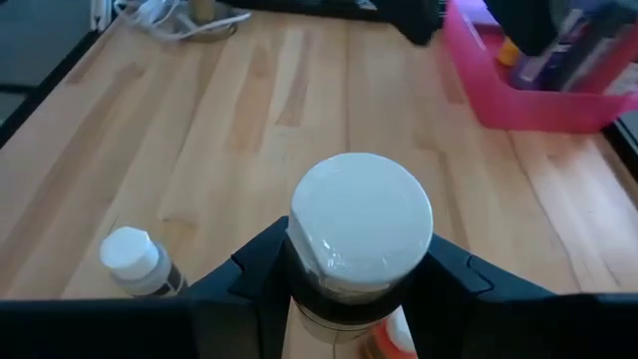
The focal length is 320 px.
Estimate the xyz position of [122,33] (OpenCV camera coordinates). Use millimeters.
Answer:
(-300, -220, 493)

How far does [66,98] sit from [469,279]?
493 millimetres

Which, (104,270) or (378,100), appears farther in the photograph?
(378,100)

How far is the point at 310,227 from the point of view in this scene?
0.185 feet

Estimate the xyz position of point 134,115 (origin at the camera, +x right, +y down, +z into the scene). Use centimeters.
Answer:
(-22.2, -7.4, 39.0)

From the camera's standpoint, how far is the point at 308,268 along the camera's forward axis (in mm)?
58

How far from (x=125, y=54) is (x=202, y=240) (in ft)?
1.087

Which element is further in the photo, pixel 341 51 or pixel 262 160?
pixel 341 51

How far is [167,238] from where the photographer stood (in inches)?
11.71

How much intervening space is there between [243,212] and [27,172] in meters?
0.229

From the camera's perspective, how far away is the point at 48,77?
16.50 inches

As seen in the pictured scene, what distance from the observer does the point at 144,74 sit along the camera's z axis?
43.8cm

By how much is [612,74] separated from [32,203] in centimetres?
63.6

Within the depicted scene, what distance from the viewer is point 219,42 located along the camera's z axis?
49.7cm

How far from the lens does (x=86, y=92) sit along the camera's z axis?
40.7 cm

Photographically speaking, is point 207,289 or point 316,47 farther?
point 316,47

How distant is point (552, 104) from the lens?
0.382 m

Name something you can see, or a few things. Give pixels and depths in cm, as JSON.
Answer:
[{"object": "pink tray", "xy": [543, 95], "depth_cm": 37.0}]
